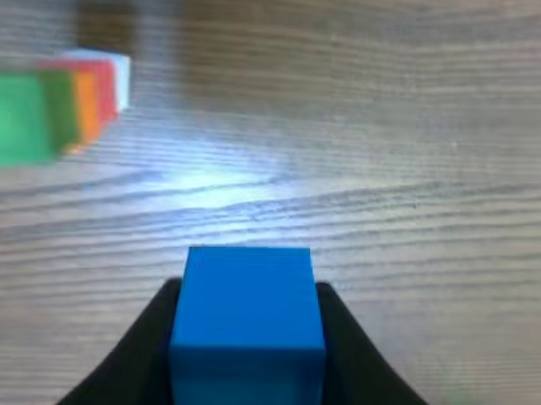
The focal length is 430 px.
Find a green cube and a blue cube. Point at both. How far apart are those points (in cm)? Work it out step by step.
Green cube: at (13, 106), depth ≈ 12.3 cm
Blue cube: at (248, 346), depth ≈ 6.9 cm
Offset across the image ≈ 8.2 cm
Depth offset = 12.3 − 6.9 = 5.4 cm
Straight-line distance = √(offset across the image² + depth offset²) = √(8.2² + 5.4²) = 9.8 cm
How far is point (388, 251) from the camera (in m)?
0.254
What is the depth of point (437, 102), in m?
0.227
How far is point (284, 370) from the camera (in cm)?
7.0
